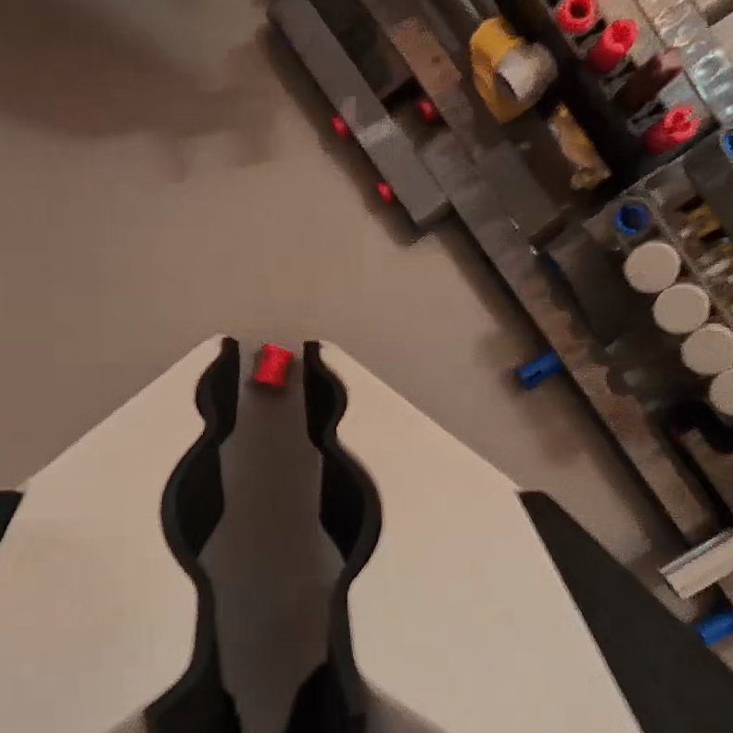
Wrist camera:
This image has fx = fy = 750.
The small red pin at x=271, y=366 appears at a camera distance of 15.4 centimeters.
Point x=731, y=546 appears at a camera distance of 14.8 centimeters.
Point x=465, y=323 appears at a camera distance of 16.3 centimeters.
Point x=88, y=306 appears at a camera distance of 15.9 centimeters.
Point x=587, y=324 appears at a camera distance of 15.6 centimeters.
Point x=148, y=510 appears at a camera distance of 8.8 centimeters.
